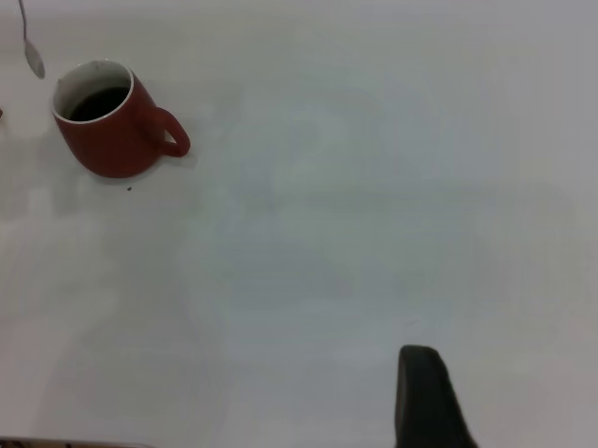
Next, the distance between the spot at (467, 370) and the spot at (377, 17). Use centimeters. Round it.
42 centimetres
The spot at (360, 262) — depth? Use centimeters. Round it.
52 centimetres
quick q: the spot at (506, 116) farther from cam than the spot at (226, 429)?
Yes
How far does the spot at (226, 429) sit from the spot at (506, 116)? Use centimeters. Round it.
41 centimetres
Which one is more distant from the lens: the spot at (89, 221) or the spot at (377, 17)?
The spot at (377, 17)
Which is the more faraway one, the spot at (467, 370) or the spot at (38, 196)?
The spot at (38, 196)
